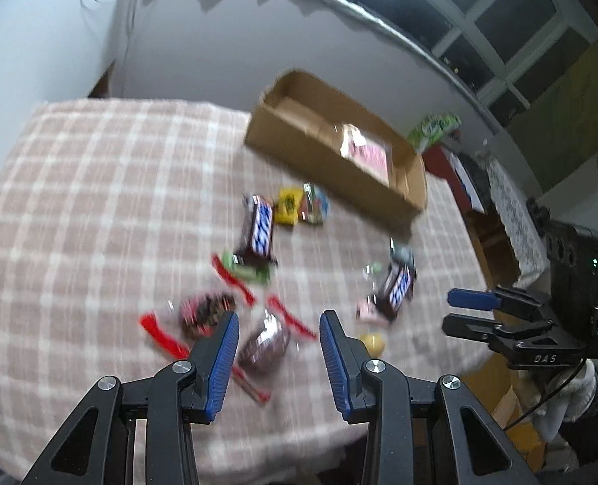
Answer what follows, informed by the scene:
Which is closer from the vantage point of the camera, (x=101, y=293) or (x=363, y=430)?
(x=101, y=293)

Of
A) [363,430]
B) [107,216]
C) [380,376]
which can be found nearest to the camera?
[380,376]

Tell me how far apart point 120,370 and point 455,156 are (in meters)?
1.236

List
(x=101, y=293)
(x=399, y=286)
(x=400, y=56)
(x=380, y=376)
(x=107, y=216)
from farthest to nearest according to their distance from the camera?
(x=400, y=56), (x=399, y=286), (x=107, y=216), (x=101, y=293), (x=380, y=376)

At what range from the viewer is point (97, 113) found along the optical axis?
222 mm

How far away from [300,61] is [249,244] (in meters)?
0.675

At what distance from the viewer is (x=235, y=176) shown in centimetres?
27.9

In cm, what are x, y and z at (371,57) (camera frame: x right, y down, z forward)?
(23.5, -57.6, 63.2)

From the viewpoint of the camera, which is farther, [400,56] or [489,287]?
[489,287]

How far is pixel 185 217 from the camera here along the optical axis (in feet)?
0.755

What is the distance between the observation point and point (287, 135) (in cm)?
27.9

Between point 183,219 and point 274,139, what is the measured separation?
143 millimetres

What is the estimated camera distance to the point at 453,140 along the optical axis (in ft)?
2.906

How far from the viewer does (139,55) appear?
0.476m

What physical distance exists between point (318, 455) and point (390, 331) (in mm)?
164

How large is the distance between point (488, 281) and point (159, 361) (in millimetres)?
1403

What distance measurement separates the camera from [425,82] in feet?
2.367

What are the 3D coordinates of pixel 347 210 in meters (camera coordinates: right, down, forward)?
(0.065, -0.043, 0.339)

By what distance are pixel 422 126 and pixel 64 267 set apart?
45.58 inches

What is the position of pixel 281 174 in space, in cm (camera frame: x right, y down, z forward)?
(-2.0, -8.5, 31.3)

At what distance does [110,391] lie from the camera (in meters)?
0.053

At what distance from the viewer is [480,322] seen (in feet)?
0.527

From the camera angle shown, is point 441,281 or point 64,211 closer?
point 64,211
